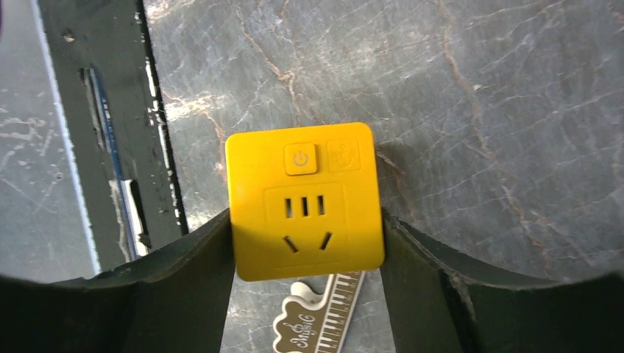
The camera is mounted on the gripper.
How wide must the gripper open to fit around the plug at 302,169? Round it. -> Best guess: 6 centimetres.
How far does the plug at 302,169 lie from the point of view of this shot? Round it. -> It's about 12 centimetres away.
